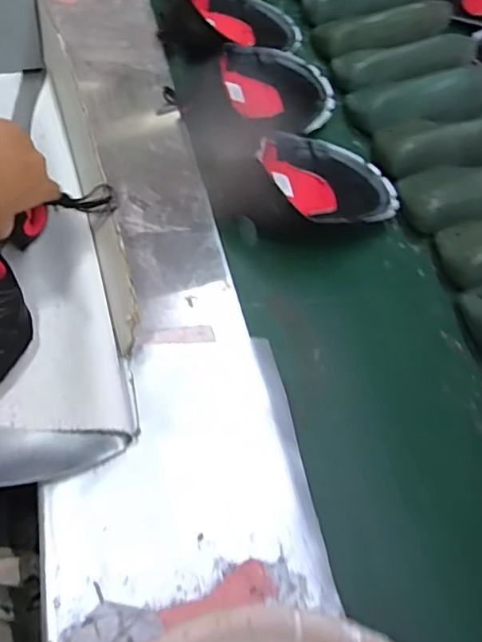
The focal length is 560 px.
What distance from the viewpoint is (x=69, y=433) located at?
0.54 metres

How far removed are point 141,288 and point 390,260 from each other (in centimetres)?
34.0

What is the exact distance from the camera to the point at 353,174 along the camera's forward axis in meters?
0.82

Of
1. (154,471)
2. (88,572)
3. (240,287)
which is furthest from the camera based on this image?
(240,287)

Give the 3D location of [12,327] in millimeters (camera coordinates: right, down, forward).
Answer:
(-234, 6, 550)

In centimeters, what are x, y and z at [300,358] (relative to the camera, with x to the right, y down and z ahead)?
(6.3, 3.9, 67.9)

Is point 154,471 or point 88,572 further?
point 154,471

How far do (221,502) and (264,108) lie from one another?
0.59 meters

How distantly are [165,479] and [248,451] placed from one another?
0.09m

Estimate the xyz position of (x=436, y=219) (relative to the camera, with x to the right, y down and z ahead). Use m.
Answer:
(0.254, -0.141, 0.784)

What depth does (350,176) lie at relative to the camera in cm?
81.6

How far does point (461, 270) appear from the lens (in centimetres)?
74.2

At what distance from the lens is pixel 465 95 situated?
3.011ft

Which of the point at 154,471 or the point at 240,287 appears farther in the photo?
the point at 240,287

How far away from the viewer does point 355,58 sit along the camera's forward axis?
91.8 cm

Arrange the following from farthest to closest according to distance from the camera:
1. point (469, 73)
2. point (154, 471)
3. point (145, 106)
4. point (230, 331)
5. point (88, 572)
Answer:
point (469, 73) → point (145, 106) → point (230, 331) → point (154, 471) → point (88, 572)

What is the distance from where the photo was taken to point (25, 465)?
512 mm

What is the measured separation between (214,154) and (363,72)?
31.2 centimetres

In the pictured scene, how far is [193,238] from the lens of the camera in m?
0.71

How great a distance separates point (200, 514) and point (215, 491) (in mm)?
25

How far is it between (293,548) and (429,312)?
13.86 inches

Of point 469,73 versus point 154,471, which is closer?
point 154,471

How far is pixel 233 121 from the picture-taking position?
2.656 feet
